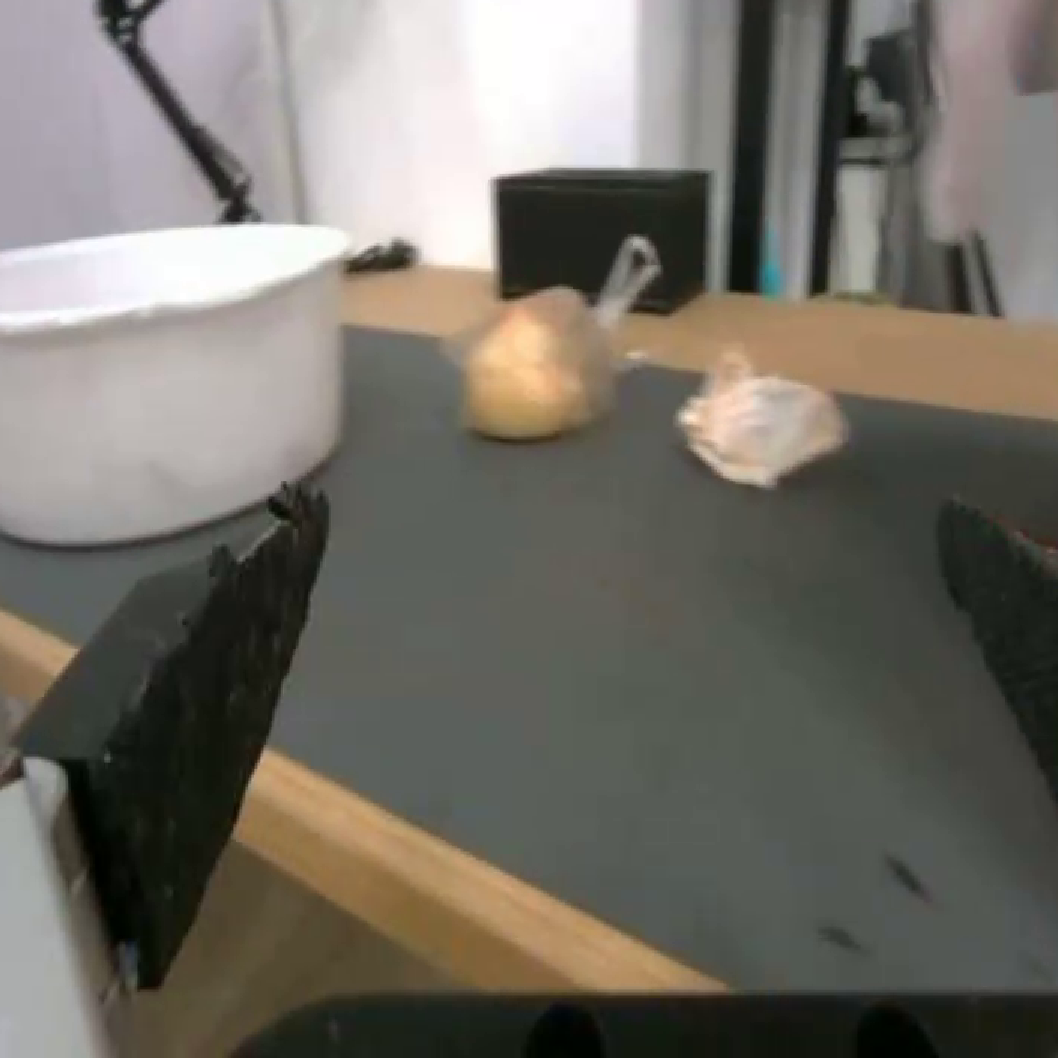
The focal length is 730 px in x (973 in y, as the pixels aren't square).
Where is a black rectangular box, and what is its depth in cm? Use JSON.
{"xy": [565, 218], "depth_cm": 72.5}
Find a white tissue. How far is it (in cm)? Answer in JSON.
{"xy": [755, 424], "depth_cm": 38.9}
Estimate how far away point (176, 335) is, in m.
0.32
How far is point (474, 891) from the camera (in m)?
0.20
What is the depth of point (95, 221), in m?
1.16
